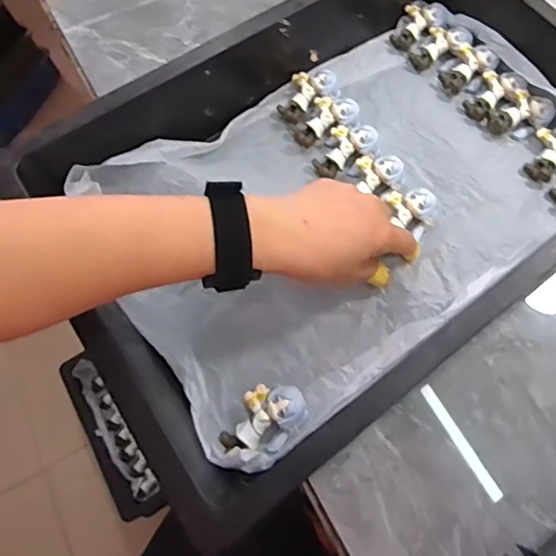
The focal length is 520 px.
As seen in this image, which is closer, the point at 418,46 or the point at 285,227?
the point at 285,227

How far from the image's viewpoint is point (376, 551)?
14.85 inches

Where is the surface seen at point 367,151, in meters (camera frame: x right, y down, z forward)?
(0.080, -0.113, 0.445)

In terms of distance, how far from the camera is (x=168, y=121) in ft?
1.555

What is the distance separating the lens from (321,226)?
332 mm

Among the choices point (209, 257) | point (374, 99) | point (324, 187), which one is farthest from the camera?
point (374, 99)

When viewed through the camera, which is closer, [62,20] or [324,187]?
[324,187]

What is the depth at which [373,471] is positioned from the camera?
39.3 centimetres

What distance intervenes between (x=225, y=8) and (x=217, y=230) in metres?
0.355

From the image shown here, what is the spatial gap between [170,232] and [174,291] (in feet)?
0.543

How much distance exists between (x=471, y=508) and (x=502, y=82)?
14.18 inches

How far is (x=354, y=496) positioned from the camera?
391 millimetres

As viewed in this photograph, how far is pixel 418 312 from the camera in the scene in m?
0.404

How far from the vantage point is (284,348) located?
42.4cm

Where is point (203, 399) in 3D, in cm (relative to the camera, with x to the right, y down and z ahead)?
(-4.9, 8.4, 39.6)

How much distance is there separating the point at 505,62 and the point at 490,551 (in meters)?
0.405

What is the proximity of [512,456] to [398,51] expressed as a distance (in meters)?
0.382

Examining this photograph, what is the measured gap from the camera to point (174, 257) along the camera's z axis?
0.998ft

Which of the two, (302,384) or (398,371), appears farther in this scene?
(302,384)

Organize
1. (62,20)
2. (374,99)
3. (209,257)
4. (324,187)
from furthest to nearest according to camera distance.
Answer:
(62,20), (374,99), (324,187), (209,257)

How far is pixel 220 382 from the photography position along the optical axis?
0.417 m

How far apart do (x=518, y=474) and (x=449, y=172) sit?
24.8 centimetres

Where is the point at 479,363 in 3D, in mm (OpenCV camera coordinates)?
(161, 67, 403)
